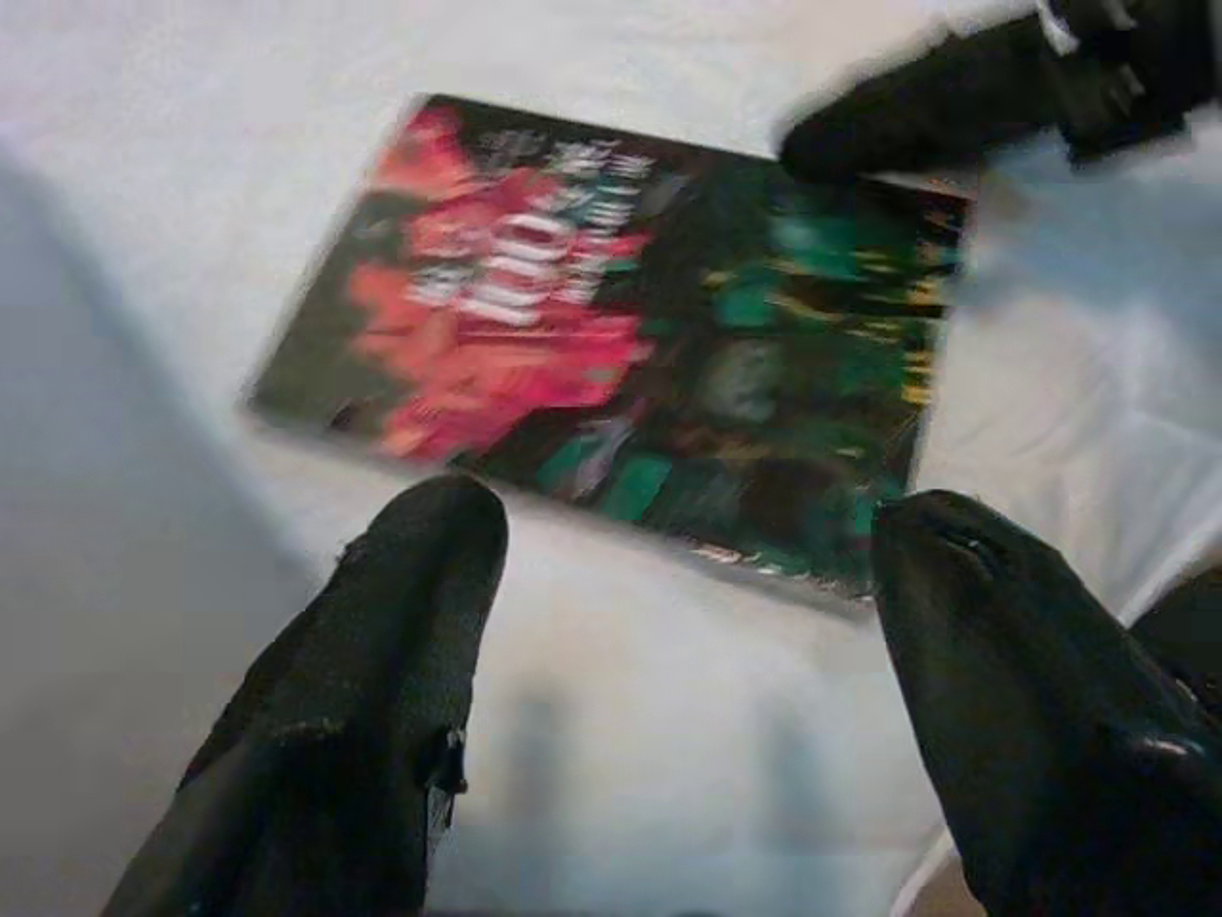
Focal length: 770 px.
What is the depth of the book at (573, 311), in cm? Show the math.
Physical size ≈ 19.9 cm
Edges: (330, 247), (926, 404)
Size in pixels = √((926 − 330)² + (404 − 247)²) = 616 px
Depth = focal length × physical size / size in pixels = 770 × 19.9 / 616 = 24.9 cm
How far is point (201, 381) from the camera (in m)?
0.24
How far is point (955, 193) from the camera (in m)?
0.26
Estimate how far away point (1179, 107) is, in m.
0.19
